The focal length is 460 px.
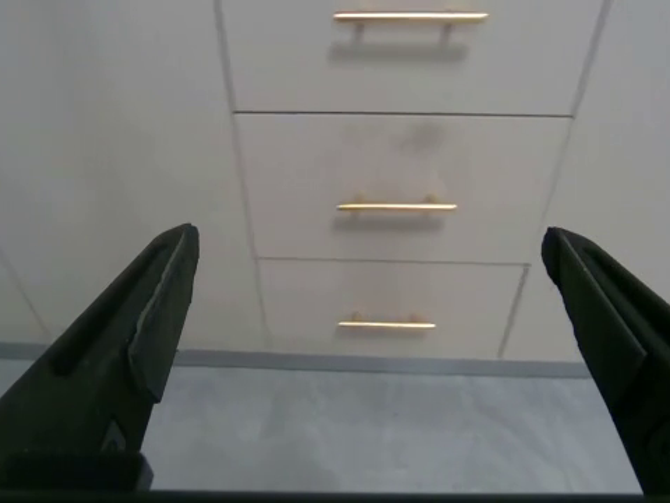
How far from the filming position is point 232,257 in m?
0.71

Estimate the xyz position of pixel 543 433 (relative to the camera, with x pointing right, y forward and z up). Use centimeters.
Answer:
(38.0, 81.9, -33.1)

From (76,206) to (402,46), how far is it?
19.86 inches

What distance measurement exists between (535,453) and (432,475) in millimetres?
193

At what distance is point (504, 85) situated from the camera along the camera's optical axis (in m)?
0.54

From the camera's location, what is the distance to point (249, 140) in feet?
1.93

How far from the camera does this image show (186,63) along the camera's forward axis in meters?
0.53

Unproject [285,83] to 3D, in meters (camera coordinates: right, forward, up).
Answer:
(-0.059, 0.542, 0.200)

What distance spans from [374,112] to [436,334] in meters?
0.43

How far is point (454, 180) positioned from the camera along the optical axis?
61.9 centimetres

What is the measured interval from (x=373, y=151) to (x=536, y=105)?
0.21 m

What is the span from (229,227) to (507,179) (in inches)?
15.62

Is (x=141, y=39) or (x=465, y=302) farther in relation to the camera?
(x=465, y=302)

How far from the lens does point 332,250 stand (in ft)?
2.29

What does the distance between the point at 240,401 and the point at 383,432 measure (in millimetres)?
269

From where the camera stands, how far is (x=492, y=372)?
0.89 metres

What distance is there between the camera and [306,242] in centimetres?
68.9

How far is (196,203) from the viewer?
0.65 metres

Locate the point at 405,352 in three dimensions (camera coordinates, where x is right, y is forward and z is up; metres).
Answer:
(0.133, 0.852, -0.190)

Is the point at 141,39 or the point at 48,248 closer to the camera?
the point at 141,39

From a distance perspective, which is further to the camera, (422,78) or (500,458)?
(500,458)
